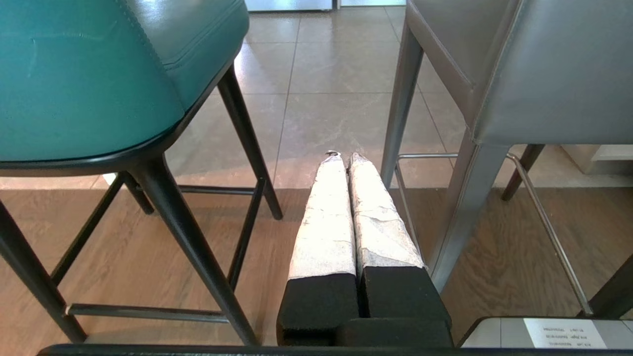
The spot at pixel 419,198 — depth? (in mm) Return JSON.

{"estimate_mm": 995}

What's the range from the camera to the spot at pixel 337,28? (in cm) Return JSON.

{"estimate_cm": 199.9}

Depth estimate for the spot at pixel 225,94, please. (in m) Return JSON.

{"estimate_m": 0.586}

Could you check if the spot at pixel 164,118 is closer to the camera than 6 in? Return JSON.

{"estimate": false}

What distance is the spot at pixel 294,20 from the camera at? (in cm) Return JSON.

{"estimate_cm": 212.1}

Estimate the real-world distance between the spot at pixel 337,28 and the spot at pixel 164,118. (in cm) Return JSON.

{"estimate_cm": 191.5}

